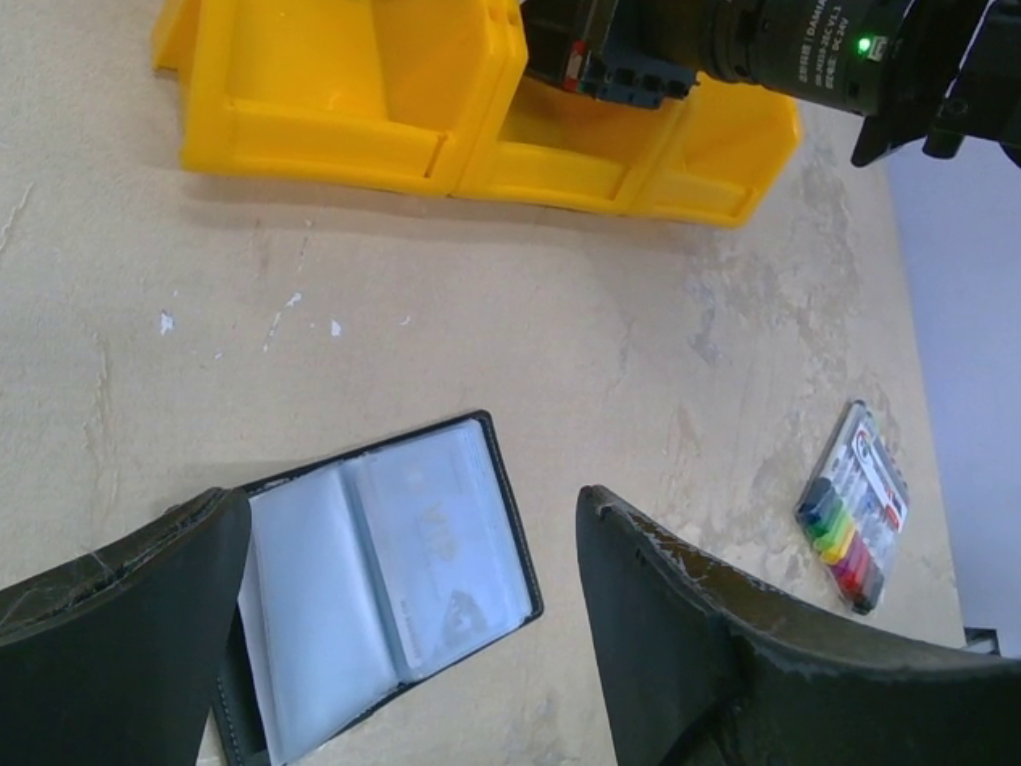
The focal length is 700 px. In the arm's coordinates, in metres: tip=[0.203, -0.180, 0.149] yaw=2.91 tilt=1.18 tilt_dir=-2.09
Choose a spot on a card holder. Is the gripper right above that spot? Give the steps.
Card holder: at (391, 587)
Going straight down, the gripper lands at: (210, 528)
Error right in the picture ≈ 0.074 m
Error up in the picture ≈ -0.022 m
Picture right, in the arm's axes = (cos(yaw), sin(yaw)) = (cos(2.91), sin(2.91)) = (-0.973, 0.230)
Picture up, in the arm's axes = (-sin(yaw), cos(yaw)) = (-0.230, -0.973)
Move = error right × picture right + error up × picture up = 0.074 × (-0.973, 0.230) + (-0.022) × (-0.230, -0.973) = (-0.067, 0.038) m
Goal = tip + move = (0.203, -0.180) + (-0.067, 0.038) = (0.136, -0.142) m
Length of the move = √((-0.067)² + 0.038²) = 0.077 m
Lined up (within 0.02 m)? 0.077 ≥ 0.02, so no
